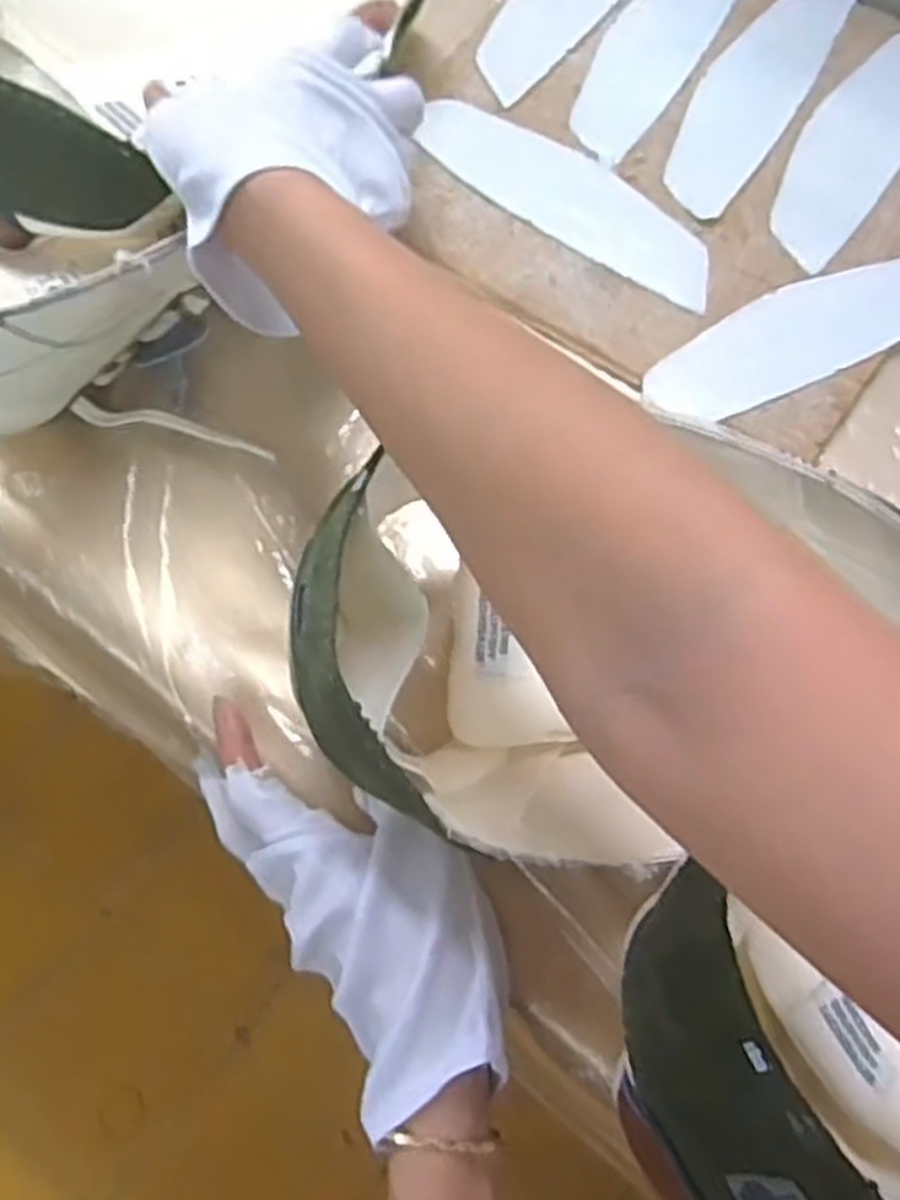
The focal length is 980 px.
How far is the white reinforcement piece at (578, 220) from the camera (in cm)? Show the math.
Endpoints: (424, 113), (708, 276)
Real span ≈ 16.4 cm
Span in the image = sqrt((708 - 424)^2 + (276 - 113)^2) = 327 px
Distance from the camera = focal length * real span / span in the image = 980 * 16.4 / 327 = 49.1 cm
